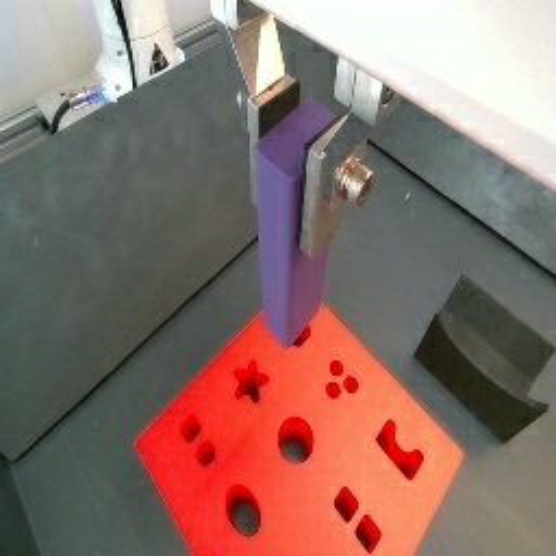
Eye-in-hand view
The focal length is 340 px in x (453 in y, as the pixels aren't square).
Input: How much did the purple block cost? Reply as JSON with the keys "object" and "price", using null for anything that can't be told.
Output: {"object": "purple block", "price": null}
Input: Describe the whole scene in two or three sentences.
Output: A metal gripper holds a long purple block upright above a red board with holes of various shapes, including a star and ovals. A dark block with a curved cutout lies on the grey surface to the right. Part of a white robot arm or similar machine is visible in the upper left.
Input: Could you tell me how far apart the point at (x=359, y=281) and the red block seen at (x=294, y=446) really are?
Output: About 0.206 m.
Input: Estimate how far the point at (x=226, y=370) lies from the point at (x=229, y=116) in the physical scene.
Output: About 0.268 m.
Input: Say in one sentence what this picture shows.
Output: A gripper is holding a purple block over a red board with shaped holes, with a dark curved block nearby on a grey surface.
